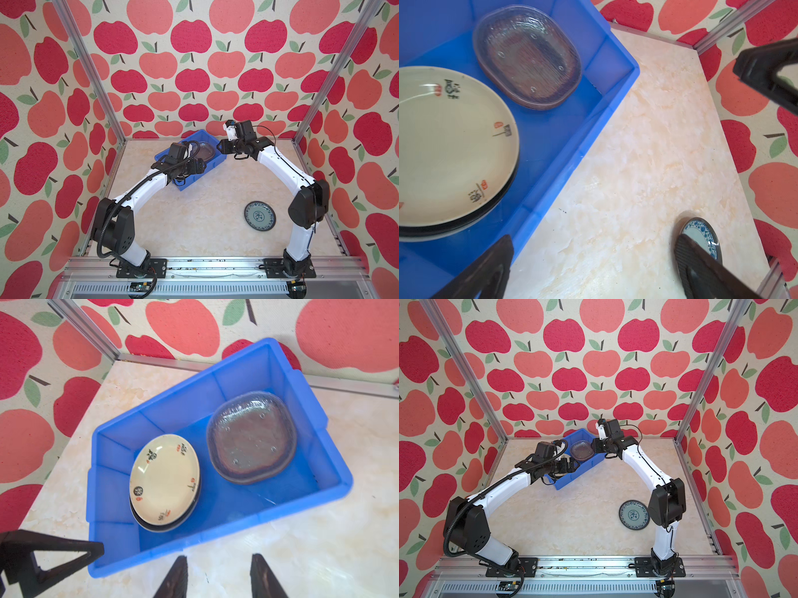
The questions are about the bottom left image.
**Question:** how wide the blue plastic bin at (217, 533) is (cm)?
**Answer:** 24.0 centimetres

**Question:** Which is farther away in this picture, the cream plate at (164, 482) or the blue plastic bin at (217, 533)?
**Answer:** the cream plate

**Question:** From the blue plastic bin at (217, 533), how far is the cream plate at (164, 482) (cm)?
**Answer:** 18.2 centimetres

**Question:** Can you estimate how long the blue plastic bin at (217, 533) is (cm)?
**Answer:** 37.5 centimetres

